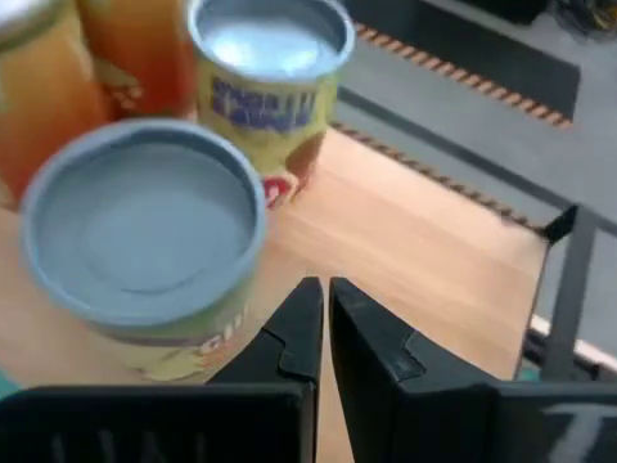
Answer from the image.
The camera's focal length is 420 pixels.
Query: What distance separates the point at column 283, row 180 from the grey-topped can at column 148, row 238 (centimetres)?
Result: 9.4 cm
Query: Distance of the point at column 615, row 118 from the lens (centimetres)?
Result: 189.7 cm
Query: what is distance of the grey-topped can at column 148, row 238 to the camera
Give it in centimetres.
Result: 11.7 cm
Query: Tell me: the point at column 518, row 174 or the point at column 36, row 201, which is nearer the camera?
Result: the point at column 36, row 201
